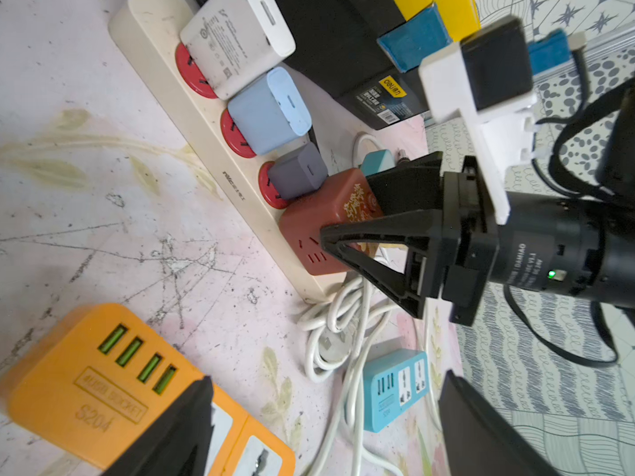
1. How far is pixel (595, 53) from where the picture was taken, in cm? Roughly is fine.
Approximately 62 cm.
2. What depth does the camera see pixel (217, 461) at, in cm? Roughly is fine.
Approximately 17 cm.
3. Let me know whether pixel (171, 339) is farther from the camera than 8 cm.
Yes.
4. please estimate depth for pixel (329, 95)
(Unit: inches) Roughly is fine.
Approximately 16 in.
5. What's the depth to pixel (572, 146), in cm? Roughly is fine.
Approximately 63 cm.
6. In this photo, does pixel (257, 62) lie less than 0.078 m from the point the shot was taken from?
No.
